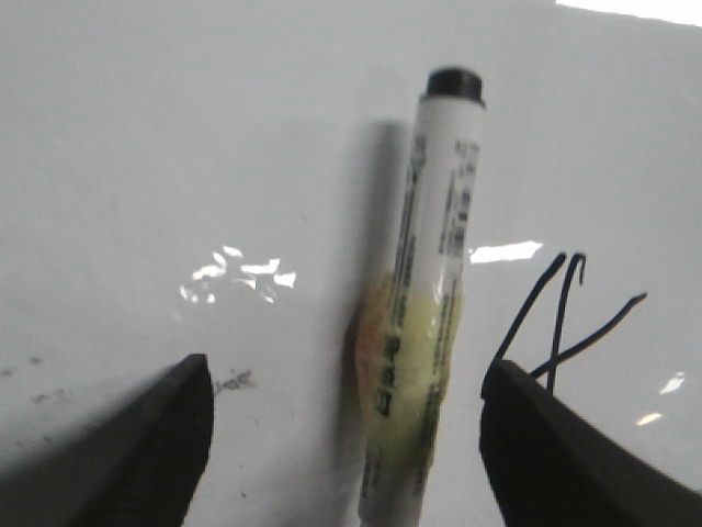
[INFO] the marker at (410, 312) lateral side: Right.
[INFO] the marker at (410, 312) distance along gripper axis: 1.0cm.
